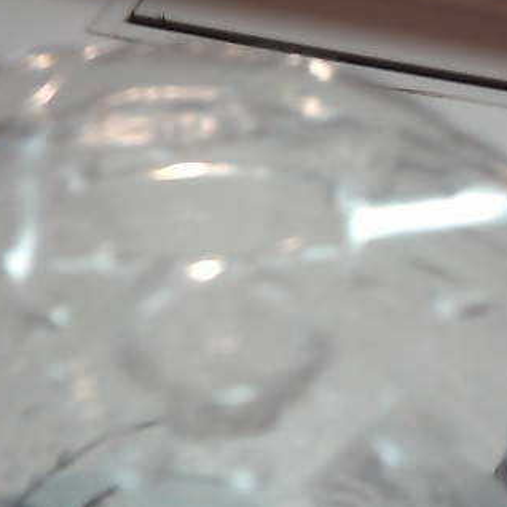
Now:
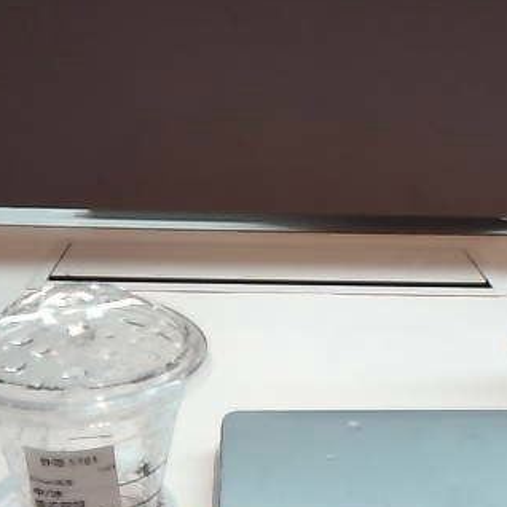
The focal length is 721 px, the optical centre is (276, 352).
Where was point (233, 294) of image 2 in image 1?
[447, 107]
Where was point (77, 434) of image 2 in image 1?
out of view
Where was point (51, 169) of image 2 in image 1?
out of view
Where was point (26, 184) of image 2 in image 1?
out of view
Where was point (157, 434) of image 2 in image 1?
out of view
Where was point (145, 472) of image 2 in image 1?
out of view
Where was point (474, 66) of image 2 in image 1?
out of view
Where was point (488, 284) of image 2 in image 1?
out of view
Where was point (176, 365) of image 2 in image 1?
out of view
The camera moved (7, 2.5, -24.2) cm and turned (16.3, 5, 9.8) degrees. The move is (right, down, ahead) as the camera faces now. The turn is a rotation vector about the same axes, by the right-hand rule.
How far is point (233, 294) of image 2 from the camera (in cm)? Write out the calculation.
In image 1: (447, 107)
Lens distortion: small
Without the rotation = (447, 107) rotated by (-16.3, -5, -9.8) degrees = (350, 304)
Parallax in x = 350 - 233 = 117 px
Pixels from centre = 350 - 276 = 74 px
Depth = (focal length * move right - pixels from centre * move ahead) / parallax = (721 * 7 - 74 * (-24.2)) / 117 = (5047 - (-1790.8)) / 117 = 6837.8 / 117 = 58.4 cm
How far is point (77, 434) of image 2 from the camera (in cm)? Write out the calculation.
In image 1: out of view, so can't triangulate
Estimated depth ~ 25.2 cm
